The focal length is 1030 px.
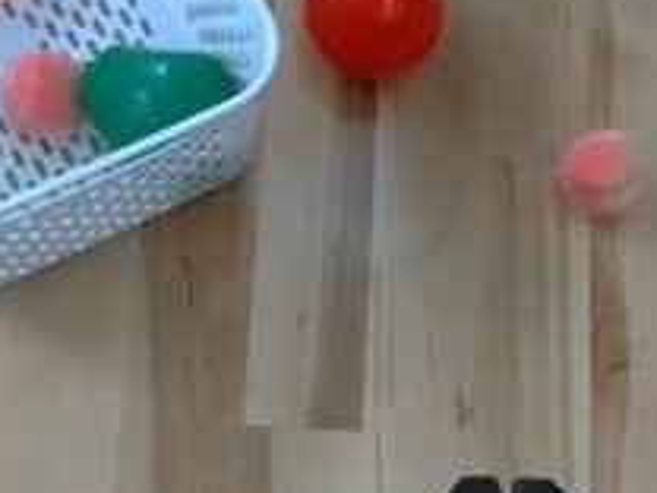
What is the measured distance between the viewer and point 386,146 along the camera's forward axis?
0.417 m

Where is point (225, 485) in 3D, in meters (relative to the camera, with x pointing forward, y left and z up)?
(0.371, 0.037, -0.087)

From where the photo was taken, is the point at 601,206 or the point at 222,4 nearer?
the point at 222,4

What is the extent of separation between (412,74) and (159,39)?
10.1 cm

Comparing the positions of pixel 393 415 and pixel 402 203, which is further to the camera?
pixel 402 203

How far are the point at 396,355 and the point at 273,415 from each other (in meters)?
0.052

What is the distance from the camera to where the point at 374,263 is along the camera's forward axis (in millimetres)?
401

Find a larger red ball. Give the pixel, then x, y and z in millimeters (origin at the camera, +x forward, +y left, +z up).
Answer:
(367, 4), at (395, -16, 90)

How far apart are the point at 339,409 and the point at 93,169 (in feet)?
0.424

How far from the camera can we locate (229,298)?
0.393 meters

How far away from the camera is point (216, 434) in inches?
14.81

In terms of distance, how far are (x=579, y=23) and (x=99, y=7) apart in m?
0.198

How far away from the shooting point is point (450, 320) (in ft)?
1.297

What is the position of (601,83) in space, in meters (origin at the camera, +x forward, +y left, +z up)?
(0.432, -0.116, 0.068)

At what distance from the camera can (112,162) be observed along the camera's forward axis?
12.47 inches

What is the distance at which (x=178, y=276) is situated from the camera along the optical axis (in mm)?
395

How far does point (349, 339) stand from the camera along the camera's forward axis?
0.390 meters
